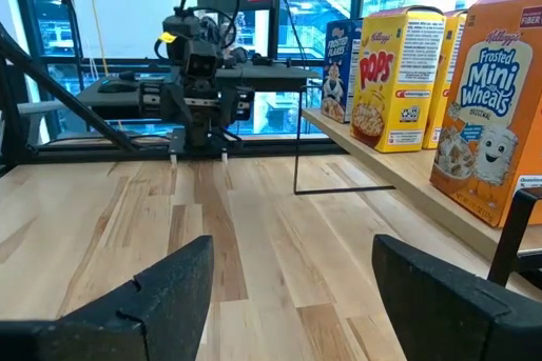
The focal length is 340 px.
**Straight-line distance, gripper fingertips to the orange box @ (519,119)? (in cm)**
I estimate 15.2cm.

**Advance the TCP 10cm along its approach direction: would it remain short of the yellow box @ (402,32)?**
Yes

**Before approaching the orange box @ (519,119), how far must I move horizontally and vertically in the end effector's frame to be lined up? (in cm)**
It's 12.4cm right and 2.8cm up in the gripper's frame.

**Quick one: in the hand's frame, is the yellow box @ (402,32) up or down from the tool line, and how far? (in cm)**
The up/down offset of the yellow box @ (402,32) from the tool axis, in the end effector's frame, is 7.9cm up.

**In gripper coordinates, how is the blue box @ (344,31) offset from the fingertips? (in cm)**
Using the gripper's own axes, the move from the fingertips to the blue box @ (344,31) is 8.9cm right, 9.2cm up and 37.5cm forward.

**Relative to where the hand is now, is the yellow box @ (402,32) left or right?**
Right, no doubt.

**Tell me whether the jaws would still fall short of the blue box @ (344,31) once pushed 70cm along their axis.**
No

